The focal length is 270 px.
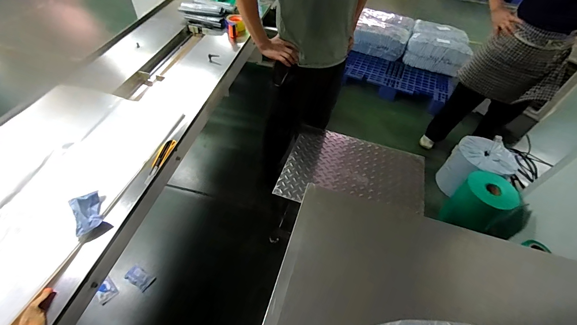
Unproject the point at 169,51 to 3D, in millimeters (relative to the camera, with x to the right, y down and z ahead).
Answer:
(-620, -576, 1412)

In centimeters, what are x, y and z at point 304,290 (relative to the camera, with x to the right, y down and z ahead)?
(4.6, 35.9, 76.3)

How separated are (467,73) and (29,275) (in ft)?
7.703

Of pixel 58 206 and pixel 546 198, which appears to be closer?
pixel 58 206

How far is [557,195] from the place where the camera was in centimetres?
144.1

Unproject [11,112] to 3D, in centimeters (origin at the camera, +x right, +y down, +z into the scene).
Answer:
(-100.8, -18.0, 99.0)

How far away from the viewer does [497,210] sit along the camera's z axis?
5.374 feet

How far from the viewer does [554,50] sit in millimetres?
1456

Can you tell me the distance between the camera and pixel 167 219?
1602 mm

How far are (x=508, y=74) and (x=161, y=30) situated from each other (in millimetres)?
2002

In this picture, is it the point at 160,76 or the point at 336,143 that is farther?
the point at 336,143

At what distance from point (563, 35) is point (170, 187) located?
7.510ft

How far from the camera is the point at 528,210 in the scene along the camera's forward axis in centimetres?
156.6

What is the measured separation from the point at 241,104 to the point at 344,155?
3.556 ft

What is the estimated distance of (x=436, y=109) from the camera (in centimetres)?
239.3

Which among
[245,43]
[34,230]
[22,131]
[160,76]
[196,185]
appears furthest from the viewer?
[196,185]

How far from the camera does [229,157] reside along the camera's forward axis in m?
1.861

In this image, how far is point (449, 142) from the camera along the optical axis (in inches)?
87.00

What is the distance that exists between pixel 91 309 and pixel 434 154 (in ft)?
8.177

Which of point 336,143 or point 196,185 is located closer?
point 336,143

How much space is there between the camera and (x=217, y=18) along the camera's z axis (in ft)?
5.129

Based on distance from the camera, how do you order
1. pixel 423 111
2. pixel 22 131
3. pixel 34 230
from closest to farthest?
pixel 34 230 < pixel 22 131 < pixel 423 111

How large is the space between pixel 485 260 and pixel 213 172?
1.553m
